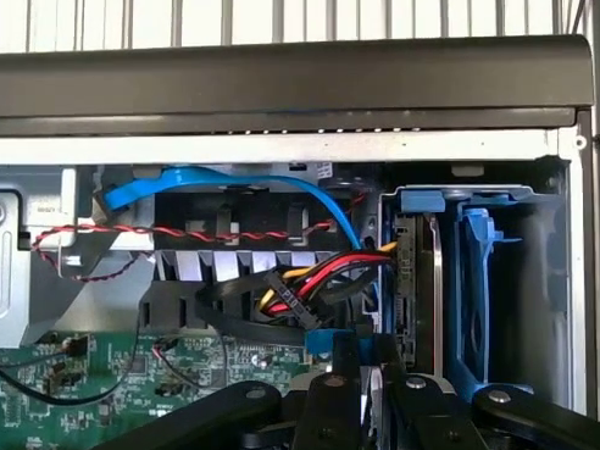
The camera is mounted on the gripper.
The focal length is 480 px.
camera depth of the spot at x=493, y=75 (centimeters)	16.7
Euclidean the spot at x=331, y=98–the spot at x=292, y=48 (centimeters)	2.6
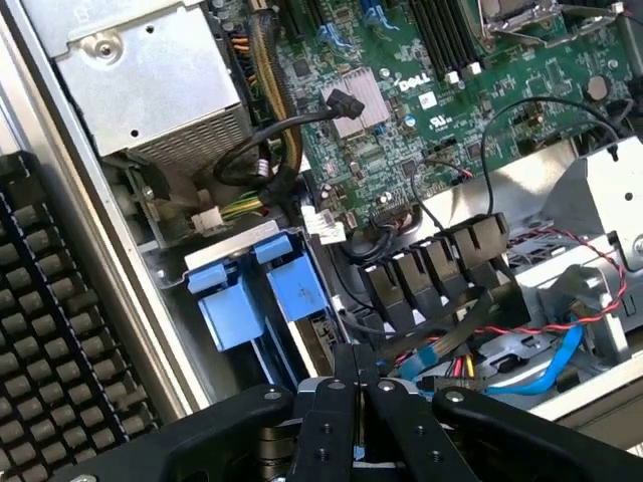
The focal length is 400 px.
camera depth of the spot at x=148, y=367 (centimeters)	32.9
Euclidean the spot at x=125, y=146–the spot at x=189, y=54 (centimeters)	4.6
